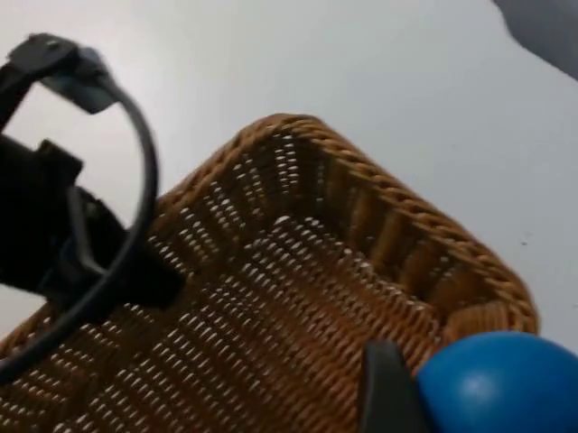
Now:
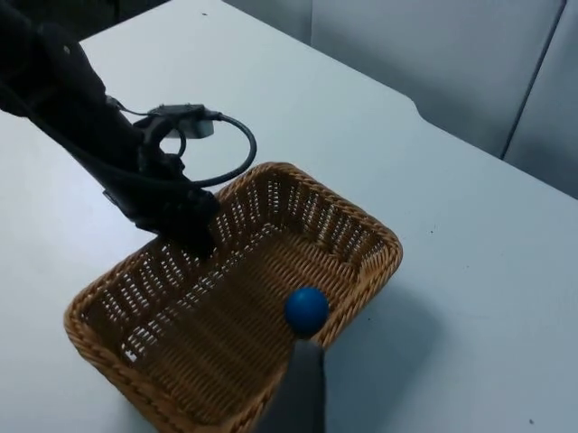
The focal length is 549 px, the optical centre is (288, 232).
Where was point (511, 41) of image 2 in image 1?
out of view
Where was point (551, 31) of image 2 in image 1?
out of view
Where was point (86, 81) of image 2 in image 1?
moved
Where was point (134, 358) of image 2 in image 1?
out of view
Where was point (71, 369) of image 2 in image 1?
out of view
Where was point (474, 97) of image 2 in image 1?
out of view
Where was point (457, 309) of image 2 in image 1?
hidden
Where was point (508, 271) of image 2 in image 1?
out of view
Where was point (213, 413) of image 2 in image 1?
out of view
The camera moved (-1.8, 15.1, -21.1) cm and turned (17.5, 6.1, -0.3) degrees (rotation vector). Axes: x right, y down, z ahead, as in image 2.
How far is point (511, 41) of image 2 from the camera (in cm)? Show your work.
In image 1: out of view, so can't triangulate
Depth: about 70.2 cm
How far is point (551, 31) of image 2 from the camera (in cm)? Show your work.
In image 1: out of view, so can't triangulate
Depth: about 66.0 cm
